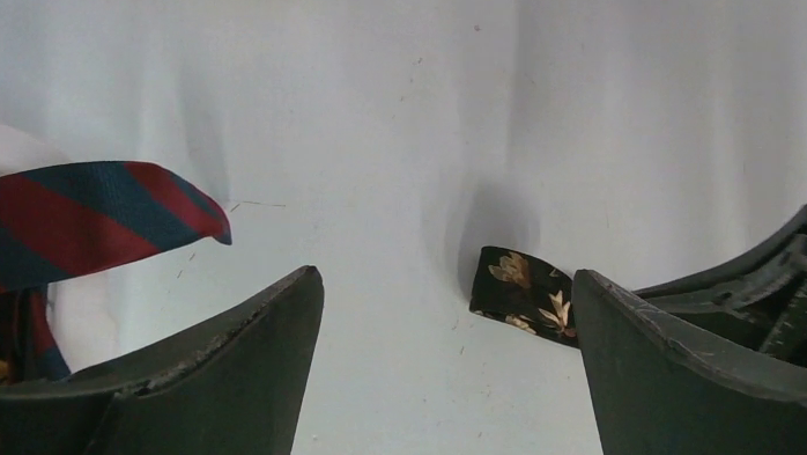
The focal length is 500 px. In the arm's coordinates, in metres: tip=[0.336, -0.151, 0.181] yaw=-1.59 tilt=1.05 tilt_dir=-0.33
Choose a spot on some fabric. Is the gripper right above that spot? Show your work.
Fabric: pixel (60, 221)
Going straight down, the gripper lands at: (309, 271)
Error right in the image ≈ -0.104 m
Error up in the image ≈ 0.018 m
Image right, in the arm's axes = (cos(yaw), sin(yaw)) = (cos(-1.59), sin(-1.59)) = (-0.019, -1.000)
Image up, in the arm's axes = (-sin(yaw), cos(yaw)) = (1.000, -0.019)
Move = error right * image right + error up * image up = -0.104 * (-0.019, -1.000) + 0.018 * (1.000, -0.019) = (0.020, 0.104) m
New position = tip + move = (0.336, -0.151) + (0.020, 0.104) = (0.356, -0.047) m
Length of the move = sqrt(0.020^2 + 0.104^2) = 0.106 m
Lined up (within 0.02 m)? 0.106 >= 0.02, so no
